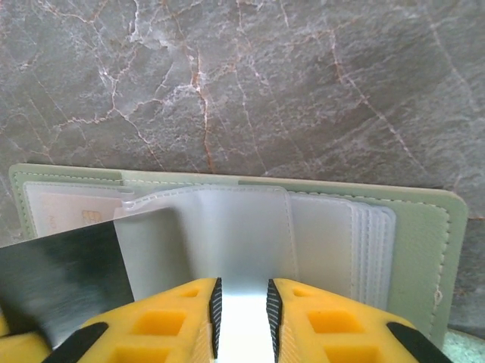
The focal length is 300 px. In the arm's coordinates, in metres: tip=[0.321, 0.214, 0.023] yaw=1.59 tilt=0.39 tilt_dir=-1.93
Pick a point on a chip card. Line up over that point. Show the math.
Chip card: pixel (68, 215)
Spot straight below the gripper: (248, 287)
Gap right in the image ≈ -0.077 m
Gap up in the image ≈ 0.012 m
Image right, in the arm's axes = (cos(yaw), sin(yaw)) = (cos(1.59), sin(1.59)) = (-0.019, 1.000)
Image up, in the arm's axes = (-sin(yaw), cos(yaw)) = (-1.000, -0.019)
Move = gap right × image right + gap up × image up = -0.077 × (-0.019, 1.000) + 0.012 × (-1.000, -0.019) = (-0.011, -0.077) m
New position = tip + move = (0.321, 0.214) + (-0.011, -0.077) = (0.310, 0.137) m
Length of the move = √((-0.011)² + (-0.077)²) = 0.078 m
Lined up to begin with (within 0.02 m)? 0.078 ≥ 0.02, so no
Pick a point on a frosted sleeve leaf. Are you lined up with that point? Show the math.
Frosted sleeve leaf: pixel (227, 234)
Spot straight below the gripper: (248, 287)
Gap right in the image ≈ -0.008 m
Gap up in the image ≈ 0.018 m
Image right, in the arm's axes = (cos(yaw), sin(yaw)) = (cos(1.59), sin(1.59)) = (-0.019, 1.000)
Image up, in the arm's axes = (-sin(yaw), cos(yaw)) = (-1.000, -0.019)
Move = gap right × image right + gap up × image up = -0.008 × (-0.019, 1.000) + 0.018 × (-1.000, -0.019) = (-0.018, -0.008) m
New position = tip + move = (0.321, 0.214) + (-0.018, -0.008) = (0.303, 0.206) m
Length of the move = √((-0.018)² + (-0.008)²) = 0.01970 m
Lined up (within 0.02 m)? 0.01970 < 0.02, so yes
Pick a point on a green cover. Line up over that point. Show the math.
Green cover: pixel (417, 250)
Spot straight below the gripper: (248, 287)
Gap right in the image ≈ 0.045 m
Gap up in the image ≈ 0.020 m
Image right, in the arm's axes = (cos(yaw), sin(yaw)) = (cos(1.59), sin(1.59)) = (-0.019, 1.000)
Image up, in the arm's axes = (-sin(yaw), cos(yaw)) = (-1.000, -0.019)
Move = gap right × image right + gap up × image up = 0.045 × (-0.019, 1.000) + 0.020 × (-1.000, -0.019) = (-0.021, 0.045) m
New position = tip + move = (0.321, 0.214) + (-0.021, 0.045) = (0.300, 0.259) m
Length of the move = √((-0.021)² + 0.045²) = 0.050 m
Lined up to begin with (within 0.02 m)? 0.050 ≥ 0.02, so no
